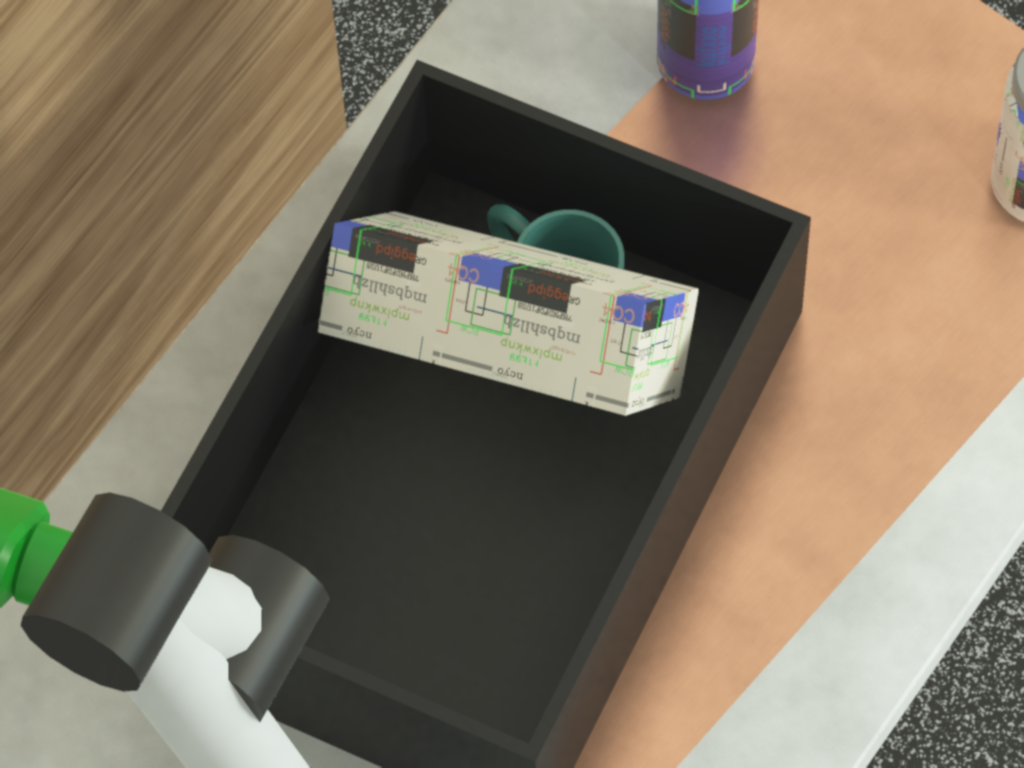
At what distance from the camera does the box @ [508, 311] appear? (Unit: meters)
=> 2.29 m, roughly.
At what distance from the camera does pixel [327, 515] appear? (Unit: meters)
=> 2.39 m, roughly.
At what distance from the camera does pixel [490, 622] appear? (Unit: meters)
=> 2.36 m, roughly.
